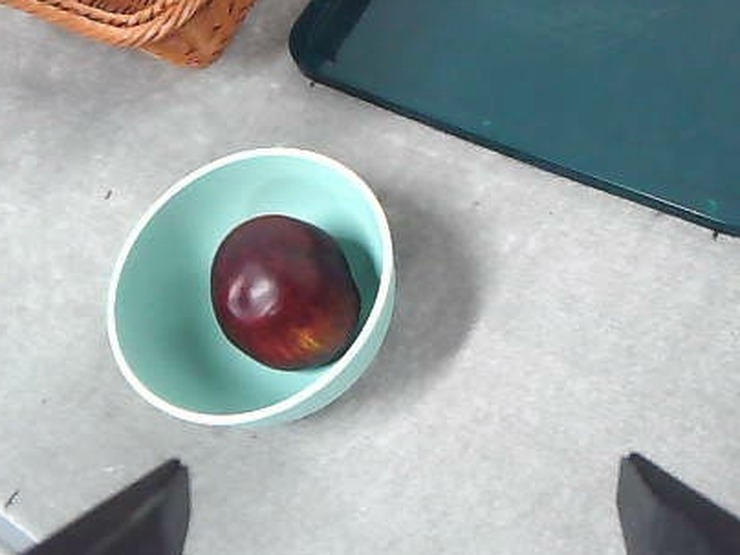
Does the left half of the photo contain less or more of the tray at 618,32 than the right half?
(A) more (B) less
B
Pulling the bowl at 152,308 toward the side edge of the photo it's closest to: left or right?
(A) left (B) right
A
